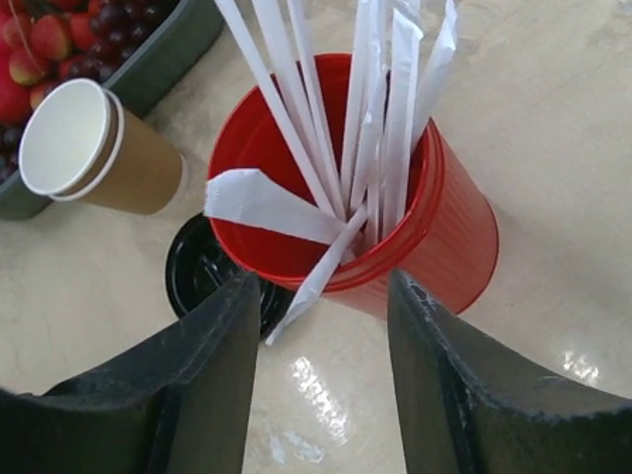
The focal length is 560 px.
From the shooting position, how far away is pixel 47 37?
0.508 meters

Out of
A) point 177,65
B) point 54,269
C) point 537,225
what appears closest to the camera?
point 537,225

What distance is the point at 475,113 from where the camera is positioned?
368 mm

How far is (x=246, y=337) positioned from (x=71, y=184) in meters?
0.303

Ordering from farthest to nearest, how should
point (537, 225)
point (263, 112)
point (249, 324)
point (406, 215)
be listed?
point (537, 225), point (263, 112), point (406, 215), point (249, 324)

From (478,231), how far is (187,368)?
0.236 m

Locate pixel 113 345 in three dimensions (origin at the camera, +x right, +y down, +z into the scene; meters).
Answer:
(-0.167, 0.090, 0.465)

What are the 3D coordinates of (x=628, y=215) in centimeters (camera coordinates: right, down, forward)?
(17.8, -1.2, 31.1)

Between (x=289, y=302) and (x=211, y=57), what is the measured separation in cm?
24.9

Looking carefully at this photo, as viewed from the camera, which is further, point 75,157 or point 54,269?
point 54,269

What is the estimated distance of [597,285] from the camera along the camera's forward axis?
311mm

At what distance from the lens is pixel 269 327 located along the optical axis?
0.372 metres

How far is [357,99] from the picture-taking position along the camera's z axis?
0.236 m

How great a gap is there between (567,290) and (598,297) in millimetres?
17

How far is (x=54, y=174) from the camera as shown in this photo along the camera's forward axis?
39.2 centimetres

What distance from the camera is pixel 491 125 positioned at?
36.1 cm

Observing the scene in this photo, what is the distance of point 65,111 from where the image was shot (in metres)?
0.405

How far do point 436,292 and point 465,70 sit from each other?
17.5 centimetres

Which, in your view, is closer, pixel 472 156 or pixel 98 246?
pixel 472 156

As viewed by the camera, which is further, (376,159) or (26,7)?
(26,7)

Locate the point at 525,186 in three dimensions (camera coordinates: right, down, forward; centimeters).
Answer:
(13.0, -3.2, 34.2)

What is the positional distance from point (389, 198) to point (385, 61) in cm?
6.1

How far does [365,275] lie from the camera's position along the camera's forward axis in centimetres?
22.6
